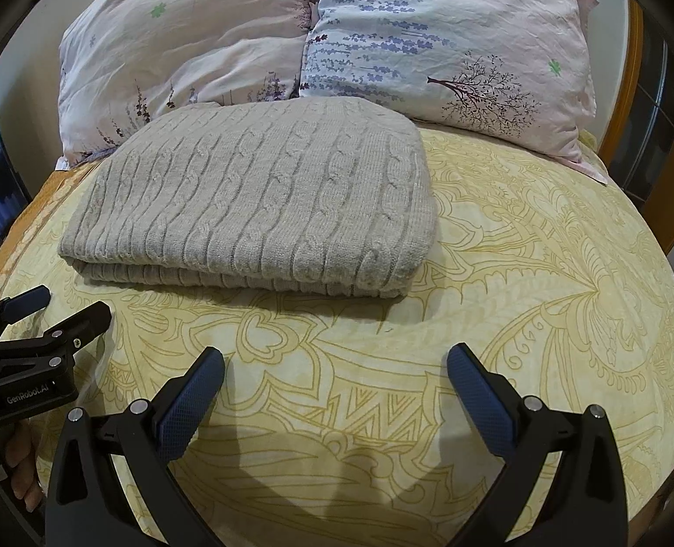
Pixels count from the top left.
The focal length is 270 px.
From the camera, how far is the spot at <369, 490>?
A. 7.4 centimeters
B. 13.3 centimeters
A. 7.4 centimeters
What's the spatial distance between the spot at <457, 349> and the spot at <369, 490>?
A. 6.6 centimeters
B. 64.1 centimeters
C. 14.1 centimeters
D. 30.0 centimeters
A. 6.6 centimeters
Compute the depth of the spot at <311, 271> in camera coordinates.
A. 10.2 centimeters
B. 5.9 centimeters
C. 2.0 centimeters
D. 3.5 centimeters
A. 10.2 centimeters
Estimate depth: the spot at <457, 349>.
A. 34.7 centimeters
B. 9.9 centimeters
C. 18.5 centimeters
B. 9.9 centimeters
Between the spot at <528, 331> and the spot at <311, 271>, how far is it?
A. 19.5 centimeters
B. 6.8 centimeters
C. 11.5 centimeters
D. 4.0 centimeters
C. 11.5 centimeters
